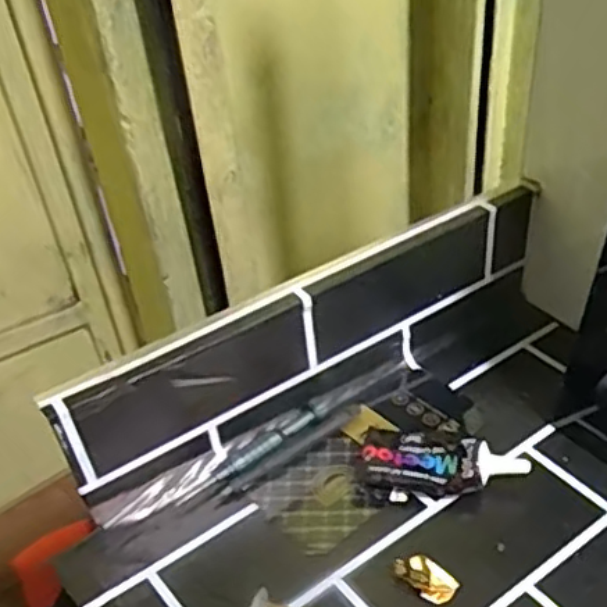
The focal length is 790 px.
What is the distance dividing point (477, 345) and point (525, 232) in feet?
0.295

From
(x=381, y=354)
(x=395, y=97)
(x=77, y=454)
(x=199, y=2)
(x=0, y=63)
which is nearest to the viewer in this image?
(x=77, y=454)

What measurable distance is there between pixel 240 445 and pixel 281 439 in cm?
2.6

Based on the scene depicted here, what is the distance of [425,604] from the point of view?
0.392m

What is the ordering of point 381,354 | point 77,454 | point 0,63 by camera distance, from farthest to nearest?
point 0,63, point 381,354, point 77,454

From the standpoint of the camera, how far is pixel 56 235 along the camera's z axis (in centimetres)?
100.3

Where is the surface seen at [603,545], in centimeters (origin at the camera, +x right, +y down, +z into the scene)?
(16.7, 13.4, 41.1)

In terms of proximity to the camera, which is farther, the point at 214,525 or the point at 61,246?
the point at 61,246

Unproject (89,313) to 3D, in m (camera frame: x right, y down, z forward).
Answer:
(-0.274, 0.017, 1.052)

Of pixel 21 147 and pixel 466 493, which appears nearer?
pixel 466 493

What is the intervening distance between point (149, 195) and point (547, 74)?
0.471 meters

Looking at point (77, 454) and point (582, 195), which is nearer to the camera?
point (77, 454)

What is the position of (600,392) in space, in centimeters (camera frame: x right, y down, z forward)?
(20.4, 6.1, 52.2)

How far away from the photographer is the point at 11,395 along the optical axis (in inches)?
41.18

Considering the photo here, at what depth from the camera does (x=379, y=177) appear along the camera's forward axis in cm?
103.6

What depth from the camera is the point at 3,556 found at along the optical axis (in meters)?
1.118

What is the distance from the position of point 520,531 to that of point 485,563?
0.101 ft

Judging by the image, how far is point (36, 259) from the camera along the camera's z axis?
39.14 inches

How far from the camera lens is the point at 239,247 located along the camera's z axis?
2.877ft

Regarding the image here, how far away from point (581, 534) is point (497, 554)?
1.97 inches

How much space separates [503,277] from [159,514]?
296 mm

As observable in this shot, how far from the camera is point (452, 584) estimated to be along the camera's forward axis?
398 millimetres

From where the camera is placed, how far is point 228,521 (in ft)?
1.481
